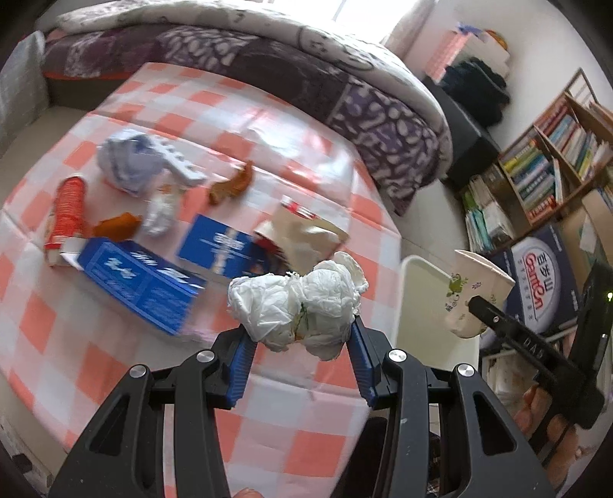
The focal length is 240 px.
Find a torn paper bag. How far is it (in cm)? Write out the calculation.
Position in the image: (307, 238)
Edges: (282, 255), (318, 215)
Size in pixels = sqrt((318 - 282)^2 + (255 - 215)^2) = 54 px
Physical size ≈ 5.2 cm
Depth = focal length * physical size / size in pixels = 240 * 5.2 / 54 = 23.1 cm
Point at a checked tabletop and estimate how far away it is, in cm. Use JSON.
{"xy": [238, 104], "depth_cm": 36.1}
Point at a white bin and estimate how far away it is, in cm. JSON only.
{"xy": [425, 307], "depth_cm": 41.9}
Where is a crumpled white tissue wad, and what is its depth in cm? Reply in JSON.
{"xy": [297, 307], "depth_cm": 10.2}
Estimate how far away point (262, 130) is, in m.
0.345
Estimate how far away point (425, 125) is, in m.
0.455
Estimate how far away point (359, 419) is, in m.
0.208
